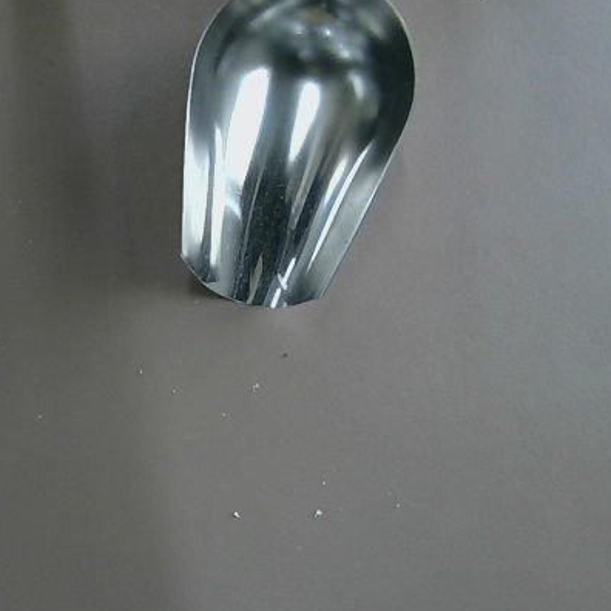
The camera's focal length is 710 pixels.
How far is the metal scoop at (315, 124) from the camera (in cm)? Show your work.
Actual size: about 9.4 cm
Opposite edges: (187, 110), (400, 134)
Apparent size = sqrt((400 - 187)^2 + (134 - 110)^2) = 214 px
Depth = focal length * actual size / apparent size = 710 * 9.4 / 214 = 31.2 cm
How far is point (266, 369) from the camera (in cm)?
34.6
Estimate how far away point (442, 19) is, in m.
0.346
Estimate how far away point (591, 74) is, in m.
0.343
